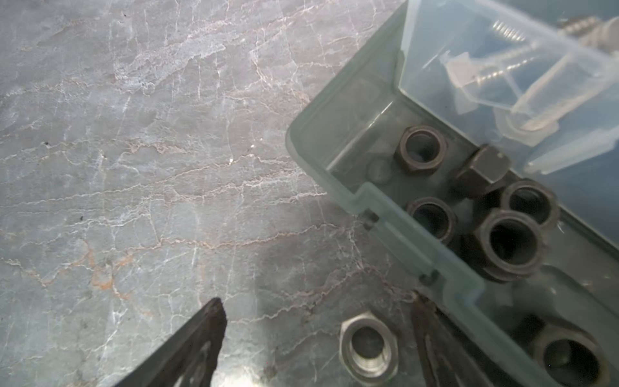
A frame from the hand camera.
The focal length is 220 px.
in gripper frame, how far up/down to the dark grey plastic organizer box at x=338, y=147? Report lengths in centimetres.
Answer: Up 5.4 cm
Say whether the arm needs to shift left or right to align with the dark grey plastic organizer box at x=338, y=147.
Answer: Right
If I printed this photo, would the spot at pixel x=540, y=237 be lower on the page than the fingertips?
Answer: No
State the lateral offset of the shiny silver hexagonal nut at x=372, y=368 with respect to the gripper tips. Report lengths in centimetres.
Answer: Right 2.5 cm
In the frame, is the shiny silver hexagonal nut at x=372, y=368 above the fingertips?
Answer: No
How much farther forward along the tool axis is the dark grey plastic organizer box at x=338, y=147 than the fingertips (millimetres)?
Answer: 45 mm
